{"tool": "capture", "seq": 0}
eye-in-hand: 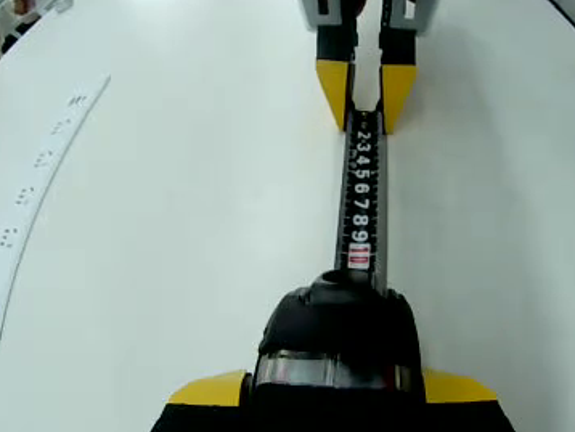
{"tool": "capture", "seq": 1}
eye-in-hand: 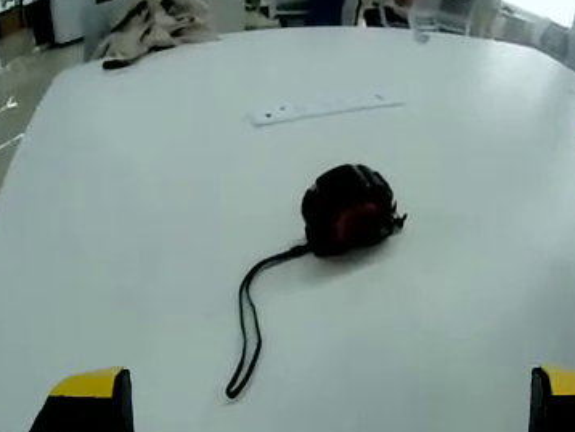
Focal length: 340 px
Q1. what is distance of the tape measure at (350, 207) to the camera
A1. Roughly 29 cm from the viewpoint.

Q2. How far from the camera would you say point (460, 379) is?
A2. Approximately 24 cm.

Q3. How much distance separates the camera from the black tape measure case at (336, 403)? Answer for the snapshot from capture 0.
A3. 7 cm or so.

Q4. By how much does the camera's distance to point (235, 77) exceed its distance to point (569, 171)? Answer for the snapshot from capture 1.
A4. 20 cm behind.

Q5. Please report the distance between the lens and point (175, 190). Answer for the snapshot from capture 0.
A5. That's 22 cm.

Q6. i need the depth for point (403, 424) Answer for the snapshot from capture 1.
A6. That's 22 cm.

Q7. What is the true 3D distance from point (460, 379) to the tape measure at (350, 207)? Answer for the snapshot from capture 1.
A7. The distance is about 18 cm.

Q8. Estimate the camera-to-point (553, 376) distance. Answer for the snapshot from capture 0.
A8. Somewhere near 12 cm.

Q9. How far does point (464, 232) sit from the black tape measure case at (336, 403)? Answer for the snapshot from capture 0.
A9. Roughly 13 cm in a straight line.

